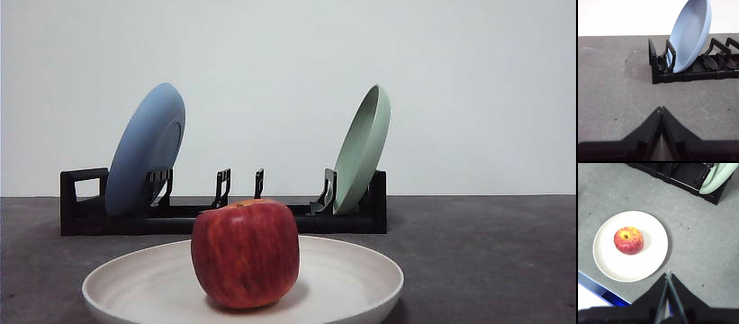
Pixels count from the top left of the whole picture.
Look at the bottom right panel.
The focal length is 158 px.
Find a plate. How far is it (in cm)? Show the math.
Position in the image: (649, 256)
Opposite edges: (595, 263), (664, 229)
Apparent size = √((664 - 595)² + (263 - 229)²) = 77 px
Physical size ≈ 20.1 cm
Depth = focal length · physical size / apparent size = 158 · 20.1 / 77 = 41.2 cm
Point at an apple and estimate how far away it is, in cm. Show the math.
Position in the image: (628, 240)
Opposite edges: (613, 240), (643, 240)
Apparent size = 643 - 613 = 30 px
Physical size ≈ 7.2 cm
Depth = focal length · physical size / apparent size = 158 · 7.2 / 30 = 37.9 cm
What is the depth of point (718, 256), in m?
0.438
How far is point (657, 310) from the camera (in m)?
0.076
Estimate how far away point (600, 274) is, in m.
0.425
